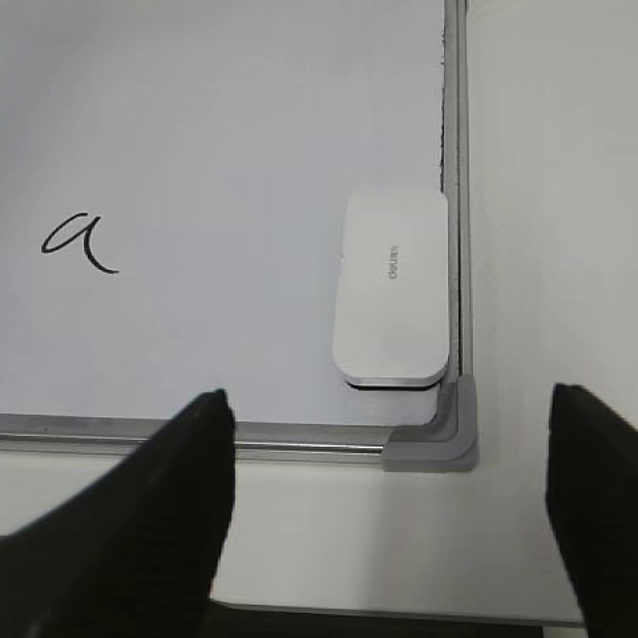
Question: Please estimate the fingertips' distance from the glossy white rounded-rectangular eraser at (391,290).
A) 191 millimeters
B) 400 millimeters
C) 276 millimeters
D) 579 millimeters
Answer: C

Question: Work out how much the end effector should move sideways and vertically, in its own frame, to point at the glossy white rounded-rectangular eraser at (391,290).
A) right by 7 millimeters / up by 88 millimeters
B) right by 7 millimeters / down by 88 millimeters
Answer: B

